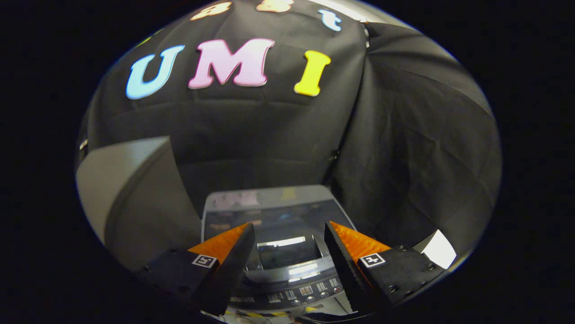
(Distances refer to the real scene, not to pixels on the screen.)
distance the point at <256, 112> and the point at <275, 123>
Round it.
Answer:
approx. 12 cm
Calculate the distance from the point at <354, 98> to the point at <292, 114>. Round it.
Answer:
approx. 46 cm
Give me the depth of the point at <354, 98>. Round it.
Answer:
approx. 79 cm
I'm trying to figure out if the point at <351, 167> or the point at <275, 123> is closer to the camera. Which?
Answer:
the point at <275, 123>
